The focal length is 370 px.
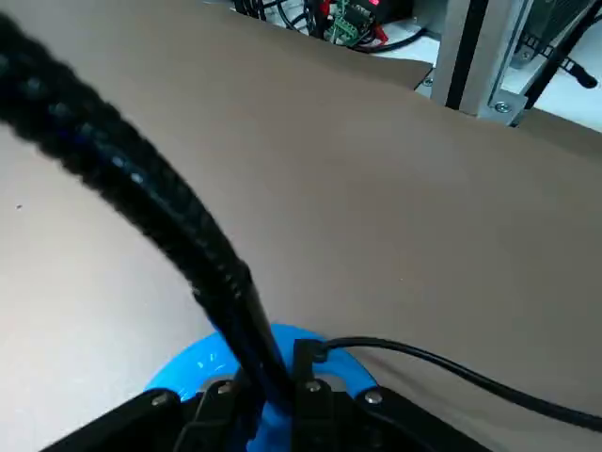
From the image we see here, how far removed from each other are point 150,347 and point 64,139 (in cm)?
19.5

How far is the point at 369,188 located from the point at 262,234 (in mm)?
78

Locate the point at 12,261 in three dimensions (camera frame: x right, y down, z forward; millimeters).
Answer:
(-204, 24, 255)

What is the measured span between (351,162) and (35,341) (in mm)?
232

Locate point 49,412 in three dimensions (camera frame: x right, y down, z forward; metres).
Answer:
(-0.136, 0.099, 0.194)

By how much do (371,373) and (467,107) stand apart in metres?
0.201

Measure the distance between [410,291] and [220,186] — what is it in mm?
150

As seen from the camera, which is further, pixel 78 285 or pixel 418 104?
pixel 418 104

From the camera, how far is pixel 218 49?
36.9cm

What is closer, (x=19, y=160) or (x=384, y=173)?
(x=384, y=173)

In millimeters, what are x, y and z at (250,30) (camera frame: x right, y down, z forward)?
(-54, -208, 382)

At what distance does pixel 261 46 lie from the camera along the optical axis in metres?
0.362

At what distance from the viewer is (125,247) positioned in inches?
9.79

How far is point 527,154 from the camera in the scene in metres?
0.244

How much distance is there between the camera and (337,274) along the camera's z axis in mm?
215

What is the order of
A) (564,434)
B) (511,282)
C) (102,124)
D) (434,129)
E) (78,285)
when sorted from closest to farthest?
(102,124) → (564,434) → (511,282) → (78,285) → (434,129)

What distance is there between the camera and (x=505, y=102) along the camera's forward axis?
0.268m

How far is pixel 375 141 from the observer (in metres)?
0.269

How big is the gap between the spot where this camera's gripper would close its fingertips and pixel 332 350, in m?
0.034

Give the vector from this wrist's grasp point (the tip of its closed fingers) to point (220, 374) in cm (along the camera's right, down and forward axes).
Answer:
(-3.1, 1.7, 2.0)

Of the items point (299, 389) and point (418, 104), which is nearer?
point (299, 389)

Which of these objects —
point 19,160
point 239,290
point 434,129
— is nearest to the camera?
point 239,290

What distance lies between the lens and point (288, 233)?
236 millimetres

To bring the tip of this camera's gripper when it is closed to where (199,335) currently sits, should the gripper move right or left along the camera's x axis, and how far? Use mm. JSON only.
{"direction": "left", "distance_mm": 50}

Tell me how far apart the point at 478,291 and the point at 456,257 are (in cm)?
2.3

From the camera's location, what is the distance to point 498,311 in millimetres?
192

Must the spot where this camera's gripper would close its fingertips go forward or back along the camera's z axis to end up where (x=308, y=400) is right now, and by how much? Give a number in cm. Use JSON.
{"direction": "back", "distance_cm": 5.4}
